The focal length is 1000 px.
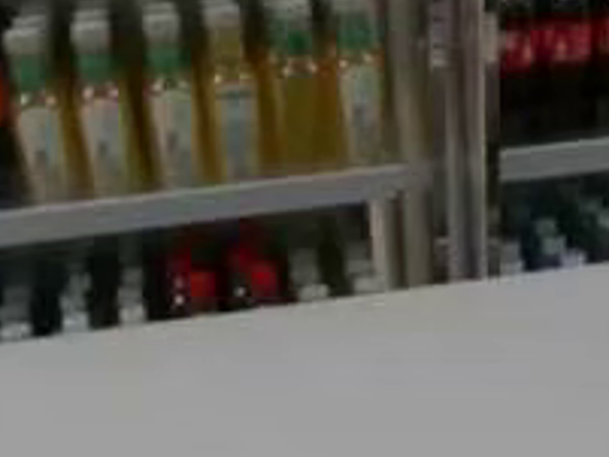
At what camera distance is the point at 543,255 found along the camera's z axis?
1.319m

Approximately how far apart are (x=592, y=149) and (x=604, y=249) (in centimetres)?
16.4

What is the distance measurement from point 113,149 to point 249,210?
0.552 ft

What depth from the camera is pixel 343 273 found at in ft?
4.300

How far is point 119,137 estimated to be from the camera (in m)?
1.145

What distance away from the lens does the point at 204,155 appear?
1.178 meters

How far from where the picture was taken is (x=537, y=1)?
120.0cm

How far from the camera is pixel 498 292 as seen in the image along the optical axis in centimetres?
65.0

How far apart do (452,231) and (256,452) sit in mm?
655

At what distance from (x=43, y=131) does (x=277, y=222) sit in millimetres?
381

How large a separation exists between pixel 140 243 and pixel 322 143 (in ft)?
1.086

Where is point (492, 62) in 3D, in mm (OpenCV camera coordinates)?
(197, -172, 1056)

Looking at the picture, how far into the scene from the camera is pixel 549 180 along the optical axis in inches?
57.63

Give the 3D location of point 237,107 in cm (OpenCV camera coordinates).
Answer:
(-7.5, -13.5, 115.6)

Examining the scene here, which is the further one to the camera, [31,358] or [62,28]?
[62,28]

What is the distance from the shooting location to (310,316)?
0.635m

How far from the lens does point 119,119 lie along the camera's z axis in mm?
1141

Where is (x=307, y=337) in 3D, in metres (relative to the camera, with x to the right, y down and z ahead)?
(0.002, 0.067, 0.608)

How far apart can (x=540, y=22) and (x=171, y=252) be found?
0.540m
